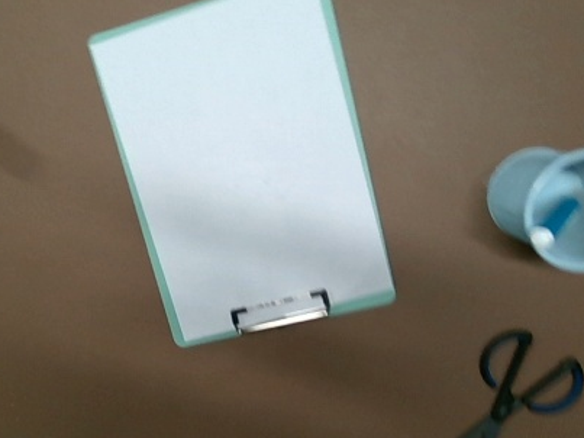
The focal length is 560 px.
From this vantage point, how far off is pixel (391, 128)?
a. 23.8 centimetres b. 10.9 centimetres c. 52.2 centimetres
c

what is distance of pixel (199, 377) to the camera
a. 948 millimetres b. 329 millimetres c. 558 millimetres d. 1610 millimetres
c

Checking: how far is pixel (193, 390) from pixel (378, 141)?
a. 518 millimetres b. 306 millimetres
b

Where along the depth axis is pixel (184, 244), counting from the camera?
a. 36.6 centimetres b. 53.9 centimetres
b

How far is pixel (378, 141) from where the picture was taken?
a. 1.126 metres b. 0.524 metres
b

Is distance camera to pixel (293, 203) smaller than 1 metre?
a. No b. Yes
b

